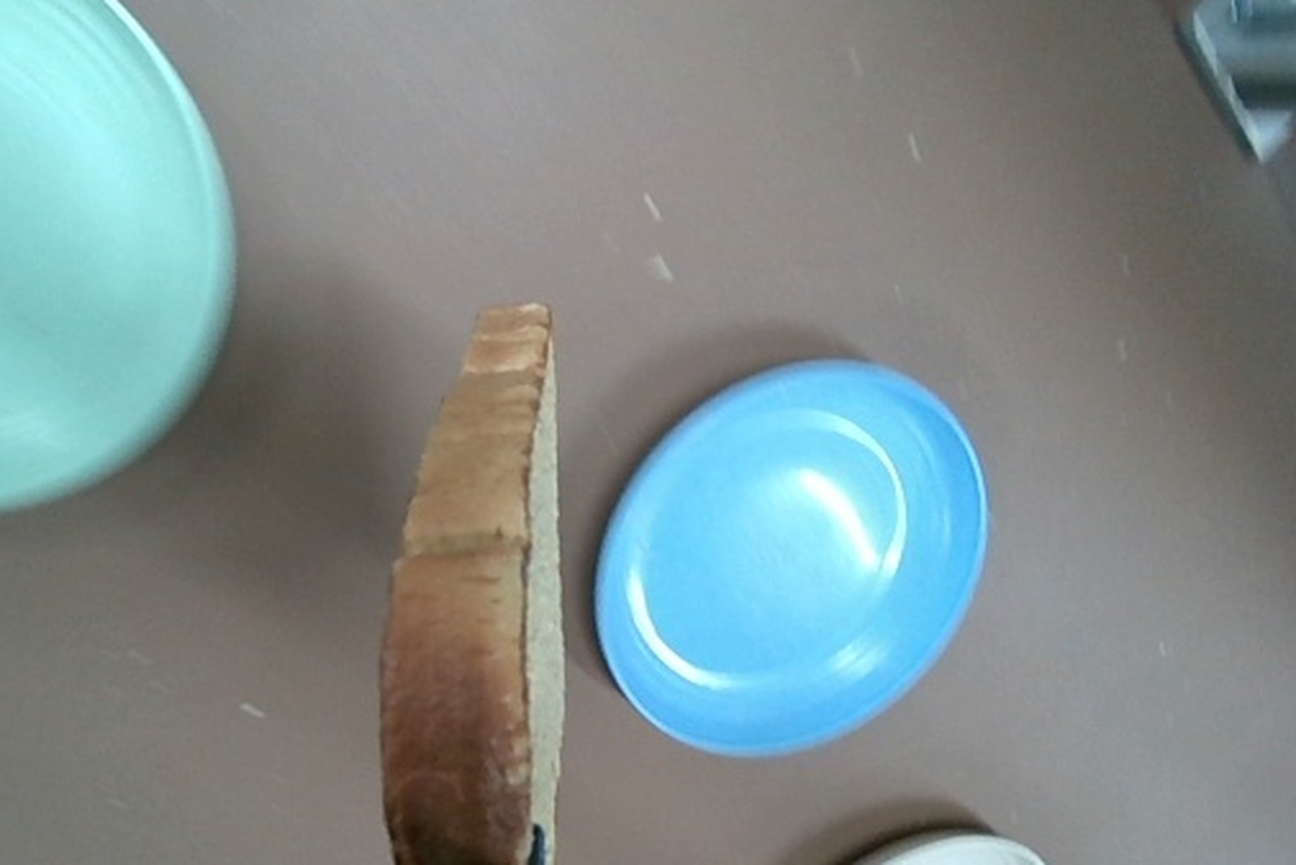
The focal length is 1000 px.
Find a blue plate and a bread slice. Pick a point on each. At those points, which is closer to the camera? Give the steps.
Blue plate: at (791, 558), depth ≈ 48.3 cm
Bread slice: at (470, 673), depth ≈ 11.5 cm
Compare the depths: 11.5 < 48.3
Closer to the camera: bread slice
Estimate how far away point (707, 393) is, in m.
0.44
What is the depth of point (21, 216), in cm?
34.0
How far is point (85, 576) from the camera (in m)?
0.40
